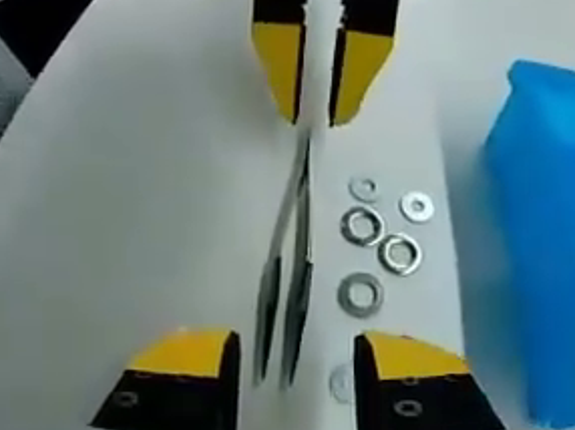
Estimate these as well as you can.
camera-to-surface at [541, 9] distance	311 mm
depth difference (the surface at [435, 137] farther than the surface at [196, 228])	36 mm
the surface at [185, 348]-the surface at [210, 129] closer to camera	the surface at [185, 348]
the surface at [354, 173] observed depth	200 mm
